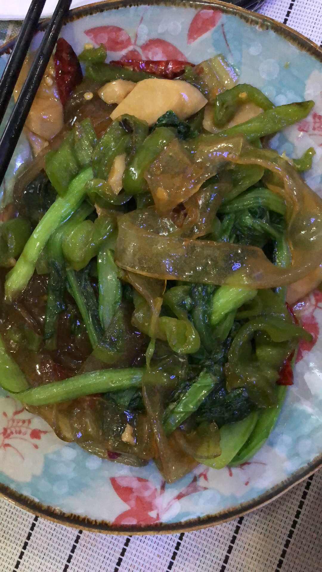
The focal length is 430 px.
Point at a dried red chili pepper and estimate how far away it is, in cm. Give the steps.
Pixel: (156, 67)
Edges: (109, 62), (193, 66)
Span in pixels = √((193 - 109)² + (66 - 62)²) = 84 px
Actual span ≈ 3.7 cm
Distance from the camera = focal length × actual span / span in pixels = 430 × 3.7 / 84 = 18.9 cm
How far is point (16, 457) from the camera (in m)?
0.18
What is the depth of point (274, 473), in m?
0.18
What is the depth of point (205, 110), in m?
0.18
